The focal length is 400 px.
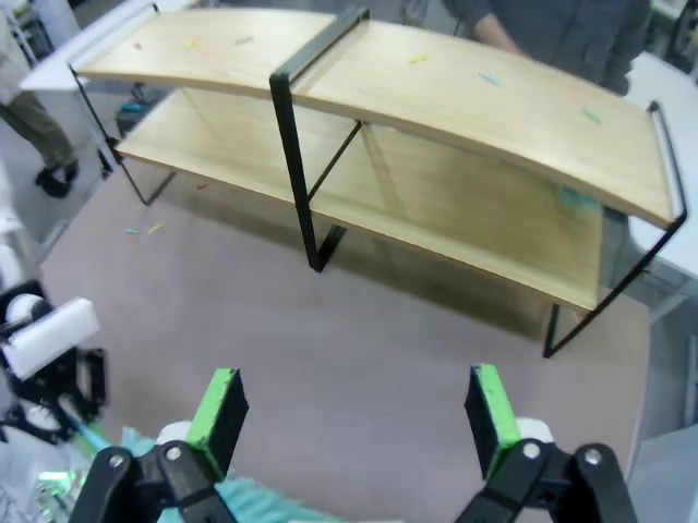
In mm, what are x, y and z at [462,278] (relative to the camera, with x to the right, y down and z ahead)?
(186, 16, 632)

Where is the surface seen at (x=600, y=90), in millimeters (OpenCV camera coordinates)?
(295, -210, 365)

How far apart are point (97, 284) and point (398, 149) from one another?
1.979 feet

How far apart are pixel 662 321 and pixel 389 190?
1.604 meters

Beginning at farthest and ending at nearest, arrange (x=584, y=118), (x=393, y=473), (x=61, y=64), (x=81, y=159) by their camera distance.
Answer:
(x=81, y=159), (x=61, y=64), (x=393, y=473), (x=584, y=118)

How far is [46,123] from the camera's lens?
163.0cm

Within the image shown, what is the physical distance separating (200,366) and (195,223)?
0.284m

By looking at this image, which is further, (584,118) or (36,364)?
(584,118)

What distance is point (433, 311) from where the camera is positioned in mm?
606

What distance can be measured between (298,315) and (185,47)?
0.432 m

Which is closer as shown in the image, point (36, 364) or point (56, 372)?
point (36, 364)

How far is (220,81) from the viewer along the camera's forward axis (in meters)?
0.385

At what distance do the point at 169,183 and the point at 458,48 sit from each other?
639 mm

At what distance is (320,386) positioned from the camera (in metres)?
0.553

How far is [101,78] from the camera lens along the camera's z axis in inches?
17.78

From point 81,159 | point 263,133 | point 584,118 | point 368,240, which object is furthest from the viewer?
point 81,159

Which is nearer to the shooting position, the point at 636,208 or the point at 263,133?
the point at 636,208

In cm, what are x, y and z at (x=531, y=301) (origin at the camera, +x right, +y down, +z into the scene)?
(30.0, 5.3, 60.4)

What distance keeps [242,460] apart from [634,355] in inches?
25.51

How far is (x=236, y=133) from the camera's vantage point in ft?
1.994

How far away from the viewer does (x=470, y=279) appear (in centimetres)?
63.0

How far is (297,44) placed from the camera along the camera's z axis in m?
0.418

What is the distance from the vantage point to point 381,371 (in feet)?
1.841
